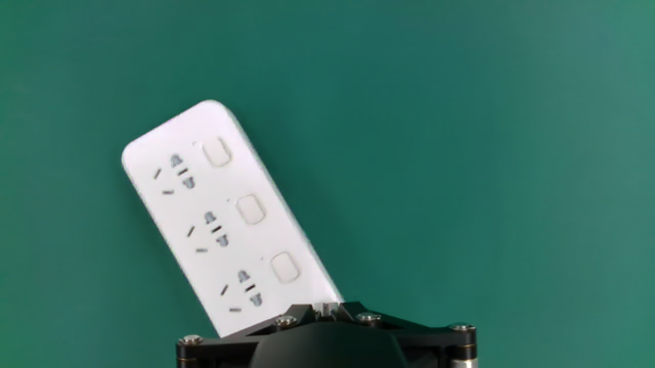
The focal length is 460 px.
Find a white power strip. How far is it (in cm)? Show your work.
Position in the image: (251, 265)
Edges: (175, 256), (281, 196)
Apparent size = √((281 − 175)² + (256 − 196)²) = 122 px
True size ≈ 7.6 cm
Depth = focal length × true size / apparent size = 460 × 7.6 / 122 = 28.7 cm
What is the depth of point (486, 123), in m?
0.314
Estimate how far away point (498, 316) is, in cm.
30.6
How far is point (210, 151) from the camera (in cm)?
29.2
